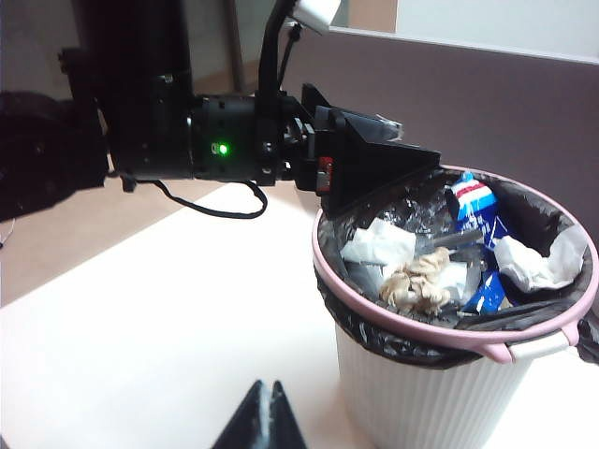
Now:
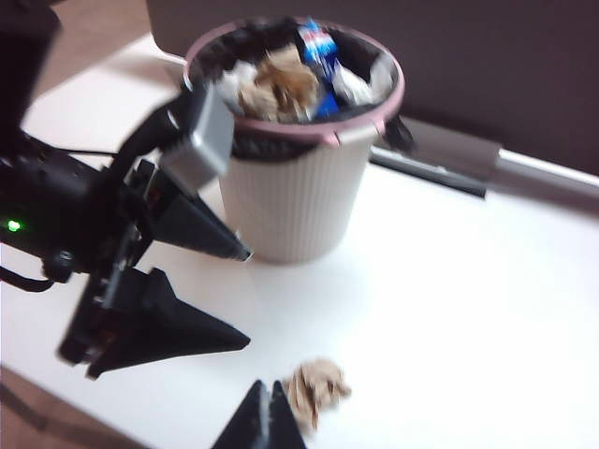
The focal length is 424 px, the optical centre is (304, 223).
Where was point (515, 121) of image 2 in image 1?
out of view
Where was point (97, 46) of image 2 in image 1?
hidden
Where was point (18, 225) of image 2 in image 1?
moved
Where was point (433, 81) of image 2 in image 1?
out of view
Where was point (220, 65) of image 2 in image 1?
[353, 219]
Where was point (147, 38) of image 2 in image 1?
hidden
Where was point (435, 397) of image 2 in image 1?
out of view
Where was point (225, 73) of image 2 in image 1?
[358, 230]
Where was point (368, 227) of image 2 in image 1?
[526, 420]
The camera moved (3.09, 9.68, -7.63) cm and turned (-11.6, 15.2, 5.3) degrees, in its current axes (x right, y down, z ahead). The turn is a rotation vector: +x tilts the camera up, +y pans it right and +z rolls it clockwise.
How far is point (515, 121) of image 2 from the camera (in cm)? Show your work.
In image 1: out of view, so can't triangulate
Depth by eye ≈ 74.8 cm
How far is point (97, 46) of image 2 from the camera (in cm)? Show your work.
In image 1: hidden, so can't triangulate
Depth by eye ≈ 263.6 cm
